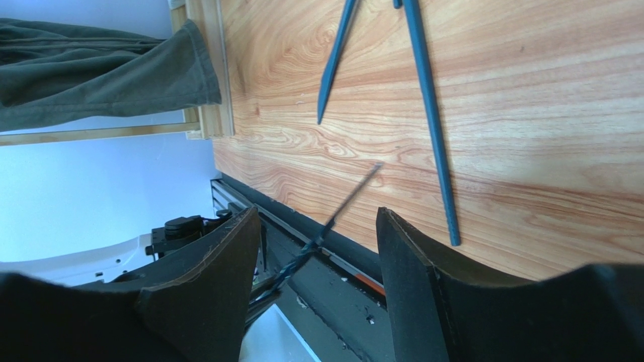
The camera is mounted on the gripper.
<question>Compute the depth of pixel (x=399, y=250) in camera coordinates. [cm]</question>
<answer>Estimated at 10.2 centimetres.</answer>
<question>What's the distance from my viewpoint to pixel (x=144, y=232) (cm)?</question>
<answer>Somewhere near 77.7 centimetres.</answer>
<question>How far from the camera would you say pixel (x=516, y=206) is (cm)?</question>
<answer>Around 14.4 centimetres.</answer>
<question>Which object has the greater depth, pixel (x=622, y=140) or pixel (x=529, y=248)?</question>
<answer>My answer is pixel (x=529, y=248).</answer>
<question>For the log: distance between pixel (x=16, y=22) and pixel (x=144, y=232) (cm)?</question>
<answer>Around 46.7 centimetres.</answer>
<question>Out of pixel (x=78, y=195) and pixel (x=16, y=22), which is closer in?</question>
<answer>Pixel (x=16, y=22) is in front.</answer>
